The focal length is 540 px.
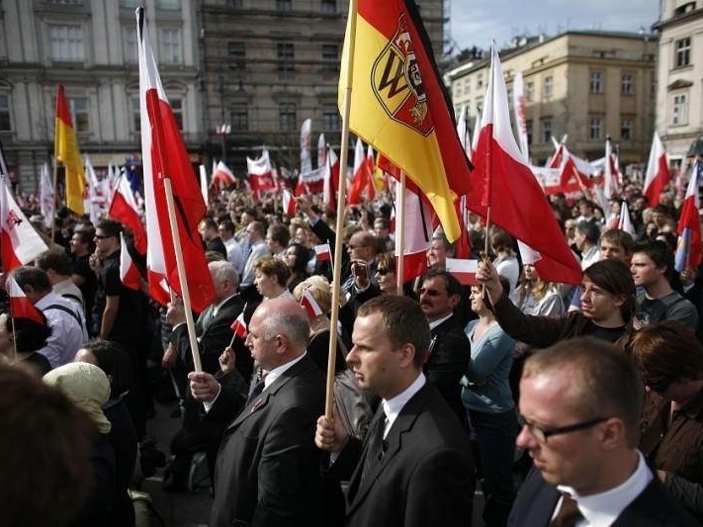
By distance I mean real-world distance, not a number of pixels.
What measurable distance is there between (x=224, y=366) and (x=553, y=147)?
54098mm

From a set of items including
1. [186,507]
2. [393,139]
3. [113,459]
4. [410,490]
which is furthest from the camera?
[186,507]

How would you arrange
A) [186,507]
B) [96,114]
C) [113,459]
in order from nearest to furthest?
[113,459], [186,507], [96,114]

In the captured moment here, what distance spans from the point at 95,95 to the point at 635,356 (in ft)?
146

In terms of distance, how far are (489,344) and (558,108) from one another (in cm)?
5402

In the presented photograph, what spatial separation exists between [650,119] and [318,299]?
58388 millimetres

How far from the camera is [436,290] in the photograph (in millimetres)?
3762

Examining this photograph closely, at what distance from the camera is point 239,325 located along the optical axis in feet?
13.4

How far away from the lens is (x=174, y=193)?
368cm

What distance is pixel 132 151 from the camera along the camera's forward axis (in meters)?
41.2

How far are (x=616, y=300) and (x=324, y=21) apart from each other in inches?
1921

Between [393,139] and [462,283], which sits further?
[462,283]

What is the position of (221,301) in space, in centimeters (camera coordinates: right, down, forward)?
(-119, 35, 496)

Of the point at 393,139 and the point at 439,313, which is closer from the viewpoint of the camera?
the point at 393,139

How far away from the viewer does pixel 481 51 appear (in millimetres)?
76313

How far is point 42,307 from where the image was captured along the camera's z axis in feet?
14.7

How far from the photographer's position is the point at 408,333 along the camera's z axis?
2.42 m

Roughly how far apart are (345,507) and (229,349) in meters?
1.53

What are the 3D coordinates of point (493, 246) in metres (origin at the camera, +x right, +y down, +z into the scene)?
(1.66, -0.20, 6.26)

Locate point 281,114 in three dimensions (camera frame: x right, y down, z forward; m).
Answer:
(-6.08, -12.95, 46.75)

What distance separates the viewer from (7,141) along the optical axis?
38563 mm

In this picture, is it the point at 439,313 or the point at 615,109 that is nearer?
the point at 439,313

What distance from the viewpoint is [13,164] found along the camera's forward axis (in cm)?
3909
